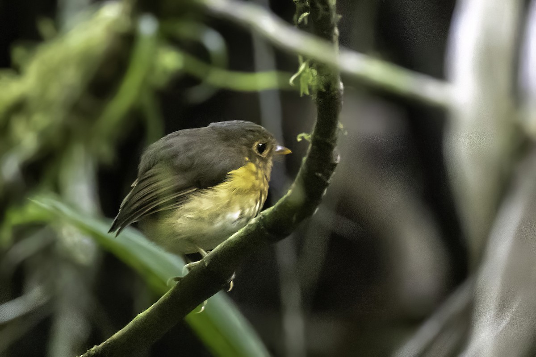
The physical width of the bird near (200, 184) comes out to 53 mm.
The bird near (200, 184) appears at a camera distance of 326 mm.
